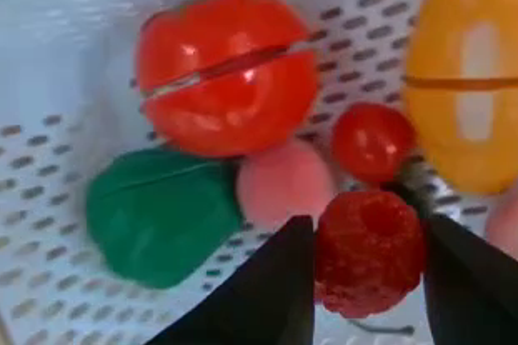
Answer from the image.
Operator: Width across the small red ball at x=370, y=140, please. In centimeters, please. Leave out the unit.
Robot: 2.4
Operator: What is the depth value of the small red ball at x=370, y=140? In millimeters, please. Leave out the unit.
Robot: 169
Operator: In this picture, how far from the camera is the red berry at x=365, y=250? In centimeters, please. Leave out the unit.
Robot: 9.6
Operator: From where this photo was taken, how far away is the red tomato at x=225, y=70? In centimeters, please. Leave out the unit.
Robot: 15.0
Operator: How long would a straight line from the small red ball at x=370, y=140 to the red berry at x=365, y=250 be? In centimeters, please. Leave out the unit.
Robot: 7.7
